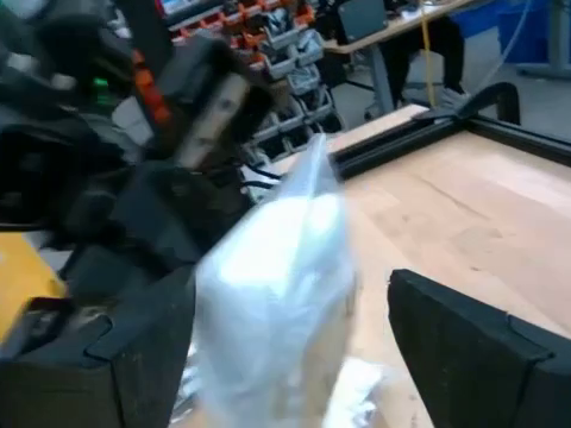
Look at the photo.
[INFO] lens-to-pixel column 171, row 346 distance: 8.2 centimetres
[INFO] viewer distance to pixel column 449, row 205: 45.4 centimetres
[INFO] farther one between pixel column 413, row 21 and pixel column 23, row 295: pixel column 413, row 21
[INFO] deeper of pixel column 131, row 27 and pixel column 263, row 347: pixel column 131, row 27
